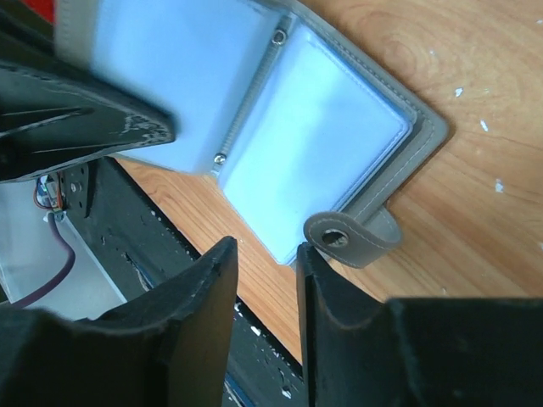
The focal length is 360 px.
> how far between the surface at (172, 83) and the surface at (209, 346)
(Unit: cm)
11.0
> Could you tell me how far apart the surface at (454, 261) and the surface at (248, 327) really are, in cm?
14.4
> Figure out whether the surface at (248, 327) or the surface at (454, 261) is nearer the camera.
surface at (454, 261)
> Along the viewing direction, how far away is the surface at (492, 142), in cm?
11.8
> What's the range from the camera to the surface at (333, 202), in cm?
14.6
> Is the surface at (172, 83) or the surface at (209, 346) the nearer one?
surface at (209, 346)
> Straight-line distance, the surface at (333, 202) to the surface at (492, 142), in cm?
6.0
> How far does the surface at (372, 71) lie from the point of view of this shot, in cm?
12.9
